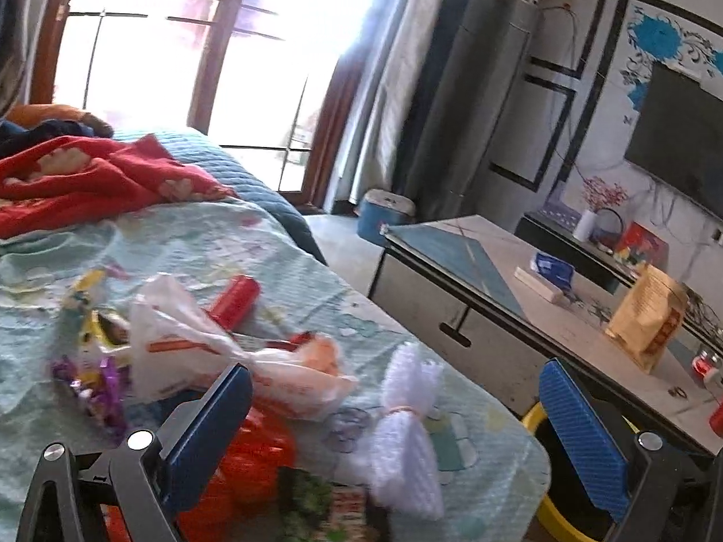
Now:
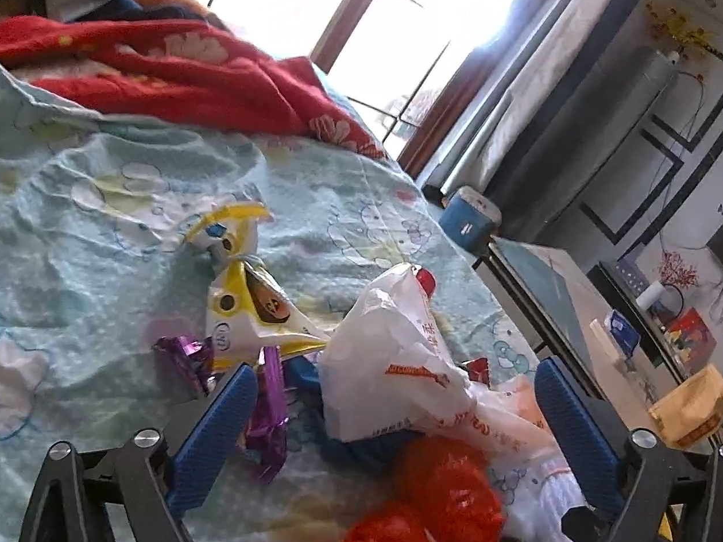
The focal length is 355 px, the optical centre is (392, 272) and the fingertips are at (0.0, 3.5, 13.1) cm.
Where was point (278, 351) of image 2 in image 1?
[114, 358]
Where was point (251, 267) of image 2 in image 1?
[102, 312]
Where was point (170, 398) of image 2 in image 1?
[63, 406]
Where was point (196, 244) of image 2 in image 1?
[72, 309]
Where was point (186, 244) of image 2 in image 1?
[65, 311]
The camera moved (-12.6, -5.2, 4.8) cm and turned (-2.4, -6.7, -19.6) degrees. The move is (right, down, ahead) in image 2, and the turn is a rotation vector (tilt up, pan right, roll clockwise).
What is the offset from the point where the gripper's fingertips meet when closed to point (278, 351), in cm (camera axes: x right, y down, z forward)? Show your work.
Same point in image 1: (114, 358)
Lens distortion: too large to triangulate
Depth ~ 16.4 cm
Right of the camera ~ -5.6 cm
Down from the camera ~ 3.9 cm
From the fingertips = (right, down, depth) - fingertips = (-5.6, 3.9, 16.4) - (0.0, 3.5, 13.1) = (-5.6, 0.4, 3.3) cm
Would closing now pinch that exact spot? no
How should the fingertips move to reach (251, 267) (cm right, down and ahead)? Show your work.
Same point in image 1: (102, 312)
Lens distortion: too large to triangulate
Depth ~ 19.7 cm
Right of the camera ~ -8.3 cm
Down from the camera ~ -0.3 cm
From the fingertips = (right, down, depth) - fingertips = (-8.3, -0.3, 19.7) - (0.0, 3.5, 13.1) = (-8.3, -3.8, 6.6) cm
Would closing now pinch that exact spot? no
